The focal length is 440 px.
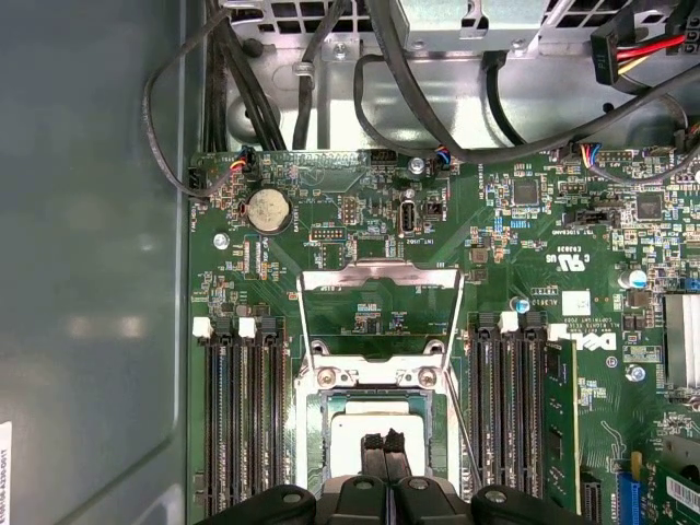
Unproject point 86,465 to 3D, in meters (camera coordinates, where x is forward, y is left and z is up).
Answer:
(0.136, 0.083, -0.062)

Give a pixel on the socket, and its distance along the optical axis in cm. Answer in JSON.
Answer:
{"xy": [373, 377], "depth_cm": 19.8}

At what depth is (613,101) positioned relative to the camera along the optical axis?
0.722ft

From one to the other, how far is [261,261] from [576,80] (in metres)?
0.186

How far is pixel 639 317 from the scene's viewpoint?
20.0 cm

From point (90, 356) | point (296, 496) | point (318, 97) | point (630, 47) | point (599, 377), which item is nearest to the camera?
point (296, 496)

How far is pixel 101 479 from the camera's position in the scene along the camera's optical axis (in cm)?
14.3

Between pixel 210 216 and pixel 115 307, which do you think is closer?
pixel 115 307

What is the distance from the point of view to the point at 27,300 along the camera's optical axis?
113mm

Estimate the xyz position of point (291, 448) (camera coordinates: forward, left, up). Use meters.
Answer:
(0.202, 0.027, -0.084)

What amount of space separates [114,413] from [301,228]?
0.109m

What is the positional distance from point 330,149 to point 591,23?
0.143 m

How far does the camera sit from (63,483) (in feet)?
0.411

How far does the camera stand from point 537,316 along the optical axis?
18.5 centimetres

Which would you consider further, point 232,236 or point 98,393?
point 232,236

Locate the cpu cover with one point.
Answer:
[380, 277]

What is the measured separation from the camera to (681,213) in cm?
20.3

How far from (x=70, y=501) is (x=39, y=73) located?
12.4 cm

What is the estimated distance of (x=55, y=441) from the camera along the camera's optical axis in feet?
0.401
